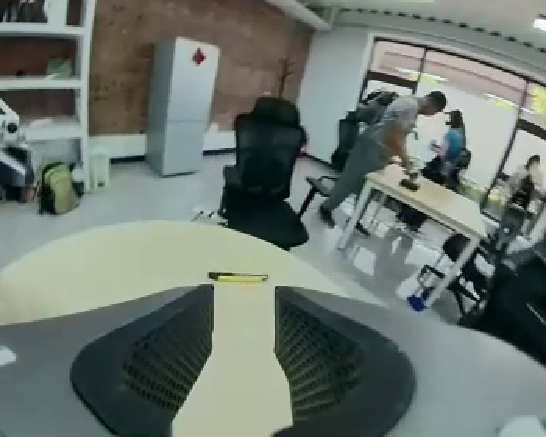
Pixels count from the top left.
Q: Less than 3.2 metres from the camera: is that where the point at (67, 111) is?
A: yes
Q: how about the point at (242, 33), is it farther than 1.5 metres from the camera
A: yes
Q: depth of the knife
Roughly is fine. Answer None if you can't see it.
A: 0.6 metres
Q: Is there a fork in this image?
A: no
